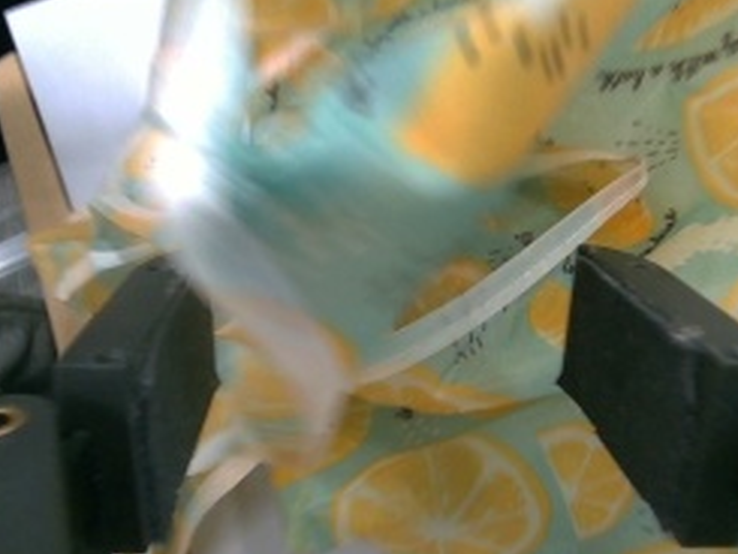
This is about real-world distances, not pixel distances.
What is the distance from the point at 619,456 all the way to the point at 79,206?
0.301 metres

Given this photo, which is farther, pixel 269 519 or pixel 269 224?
pixel 269 519

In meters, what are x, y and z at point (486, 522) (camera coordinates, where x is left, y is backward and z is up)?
(-0.029, -0.165, -0.062)

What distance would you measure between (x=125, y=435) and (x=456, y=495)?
0.116m

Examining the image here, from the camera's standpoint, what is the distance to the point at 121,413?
0.069 m

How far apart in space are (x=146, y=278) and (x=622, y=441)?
0.069 metres

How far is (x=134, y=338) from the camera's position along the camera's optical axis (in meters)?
0.073

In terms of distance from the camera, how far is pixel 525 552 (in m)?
0.166

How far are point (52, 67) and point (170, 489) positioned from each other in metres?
0.405

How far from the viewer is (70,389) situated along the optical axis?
0.068m

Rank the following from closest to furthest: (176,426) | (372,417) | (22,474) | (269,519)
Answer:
(22,474) → (176,426) → (372,417) → (269,519)

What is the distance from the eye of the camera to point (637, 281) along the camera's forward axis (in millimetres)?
91

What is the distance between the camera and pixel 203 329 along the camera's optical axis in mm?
94

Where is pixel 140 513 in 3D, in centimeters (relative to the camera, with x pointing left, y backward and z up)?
(2.5, -7.1, -2.6)

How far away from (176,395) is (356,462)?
98mm

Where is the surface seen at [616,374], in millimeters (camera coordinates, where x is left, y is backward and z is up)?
(-34, -91, -13)

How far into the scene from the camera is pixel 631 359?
0.087m

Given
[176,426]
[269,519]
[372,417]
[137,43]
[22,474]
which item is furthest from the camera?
[137,43]

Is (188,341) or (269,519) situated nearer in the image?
(188,341)

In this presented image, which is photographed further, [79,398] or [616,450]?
[616,450]

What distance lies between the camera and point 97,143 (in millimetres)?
352

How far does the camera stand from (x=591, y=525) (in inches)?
6.47
